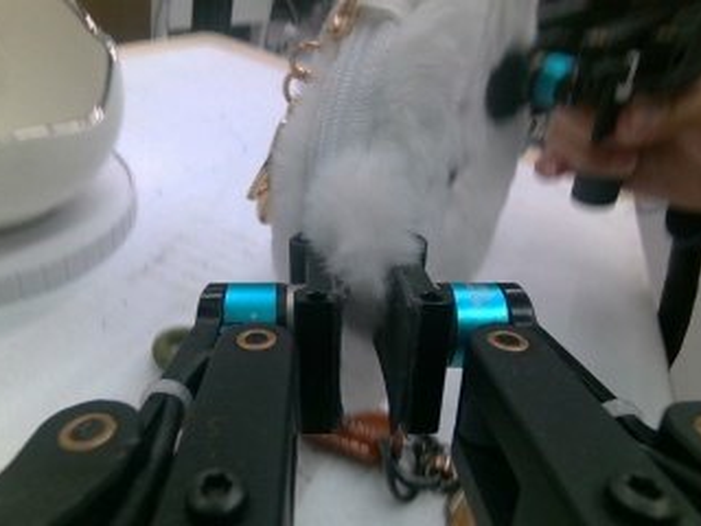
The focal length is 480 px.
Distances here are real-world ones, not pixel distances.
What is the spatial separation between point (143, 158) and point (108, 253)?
108 mm

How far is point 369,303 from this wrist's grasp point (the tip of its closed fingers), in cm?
1.1

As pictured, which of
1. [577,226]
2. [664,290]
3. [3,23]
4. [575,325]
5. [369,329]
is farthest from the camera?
[577,226]

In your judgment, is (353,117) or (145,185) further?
(145,185)

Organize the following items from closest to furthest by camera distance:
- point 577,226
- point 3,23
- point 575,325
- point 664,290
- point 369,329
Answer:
point 369,329, point 3,23, point 575,325, point 664,290, point 577,226

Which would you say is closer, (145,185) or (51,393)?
(51,393)

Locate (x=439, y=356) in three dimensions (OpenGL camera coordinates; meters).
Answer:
(0.015, -0.016, -0.084)

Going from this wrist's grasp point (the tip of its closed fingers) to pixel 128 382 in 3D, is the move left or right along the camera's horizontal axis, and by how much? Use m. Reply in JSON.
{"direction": "left", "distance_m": 0.087}

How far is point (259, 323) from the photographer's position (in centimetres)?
8.1

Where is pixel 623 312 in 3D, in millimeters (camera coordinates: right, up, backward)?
(170, -31, -312)

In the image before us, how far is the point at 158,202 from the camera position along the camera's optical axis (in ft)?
0.909

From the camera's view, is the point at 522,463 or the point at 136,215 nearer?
the point at 522,463

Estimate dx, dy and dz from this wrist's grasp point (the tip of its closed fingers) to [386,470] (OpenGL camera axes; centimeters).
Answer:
(1.2, -6.6, -5.6)

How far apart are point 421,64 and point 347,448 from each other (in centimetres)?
13.0

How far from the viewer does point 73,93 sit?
22.4 cm

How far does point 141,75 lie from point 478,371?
1.499 feet

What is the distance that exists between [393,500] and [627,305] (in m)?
0.228

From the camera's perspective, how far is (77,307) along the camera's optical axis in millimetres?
200

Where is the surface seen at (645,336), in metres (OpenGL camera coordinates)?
(0.174, -0.044, -0.295)

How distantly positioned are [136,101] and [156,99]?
18 mm

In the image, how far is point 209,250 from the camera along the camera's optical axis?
254 millimetres

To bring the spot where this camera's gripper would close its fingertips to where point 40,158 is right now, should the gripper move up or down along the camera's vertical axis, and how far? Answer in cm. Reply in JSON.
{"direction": "up", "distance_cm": 4.8}

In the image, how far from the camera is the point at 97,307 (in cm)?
20.3

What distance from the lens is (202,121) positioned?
0.382 m

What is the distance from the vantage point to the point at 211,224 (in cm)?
27.4

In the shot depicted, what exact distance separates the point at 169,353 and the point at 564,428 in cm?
16.3

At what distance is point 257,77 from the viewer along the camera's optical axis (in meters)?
0.498
